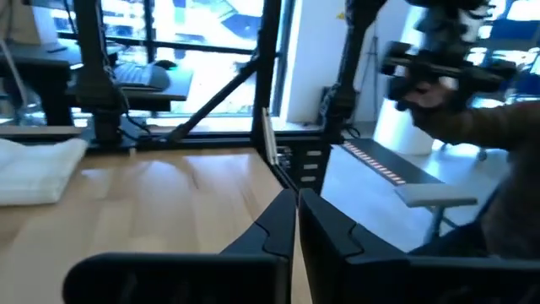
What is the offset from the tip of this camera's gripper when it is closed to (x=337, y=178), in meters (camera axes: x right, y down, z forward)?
(0.563, 0.195, 2.321)

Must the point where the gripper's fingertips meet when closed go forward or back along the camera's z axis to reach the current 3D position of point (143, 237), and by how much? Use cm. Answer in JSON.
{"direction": "forward", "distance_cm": 28.8}

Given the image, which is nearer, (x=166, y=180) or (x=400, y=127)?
(x=166, y=180)

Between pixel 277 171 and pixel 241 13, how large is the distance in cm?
278.8

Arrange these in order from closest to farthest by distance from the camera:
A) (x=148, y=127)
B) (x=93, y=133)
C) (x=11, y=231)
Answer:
(x=11, y=231) < (x=93, y=133) < (x=148, y=127)

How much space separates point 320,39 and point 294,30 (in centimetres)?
29.3

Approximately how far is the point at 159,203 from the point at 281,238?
46.0 centimetres

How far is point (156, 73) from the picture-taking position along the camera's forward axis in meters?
1.074

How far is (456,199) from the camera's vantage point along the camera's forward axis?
87.4 centimetres

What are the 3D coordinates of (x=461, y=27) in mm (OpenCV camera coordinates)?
(263, -177, 377)

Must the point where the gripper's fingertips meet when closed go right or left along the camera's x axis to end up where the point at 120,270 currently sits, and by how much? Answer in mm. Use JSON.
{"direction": "left", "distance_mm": 29}

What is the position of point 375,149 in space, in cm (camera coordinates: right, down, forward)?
(121.4, -6.5, 323.1)

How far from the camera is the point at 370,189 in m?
2.326

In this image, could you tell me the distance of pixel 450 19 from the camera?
37.7 cm

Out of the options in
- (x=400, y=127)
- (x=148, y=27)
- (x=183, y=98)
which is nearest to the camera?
(x=183, y=98)

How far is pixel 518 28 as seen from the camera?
2892 millimetres

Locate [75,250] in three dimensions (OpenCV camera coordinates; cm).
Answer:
(-26.4, 12.8, 36.1)

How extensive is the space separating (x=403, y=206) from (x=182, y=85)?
1.883 meters

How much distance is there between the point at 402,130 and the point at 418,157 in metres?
0.369

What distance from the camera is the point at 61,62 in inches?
30.64

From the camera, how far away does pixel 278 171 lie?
634mm

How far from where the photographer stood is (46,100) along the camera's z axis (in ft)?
2.633

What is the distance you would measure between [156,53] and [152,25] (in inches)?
10.94

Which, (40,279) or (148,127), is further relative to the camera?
(148,127)

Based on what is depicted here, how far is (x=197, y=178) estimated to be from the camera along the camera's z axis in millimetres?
566

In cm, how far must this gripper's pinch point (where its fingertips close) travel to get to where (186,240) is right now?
34.3

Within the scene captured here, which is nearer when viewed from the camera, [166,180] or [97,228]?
[97,228]
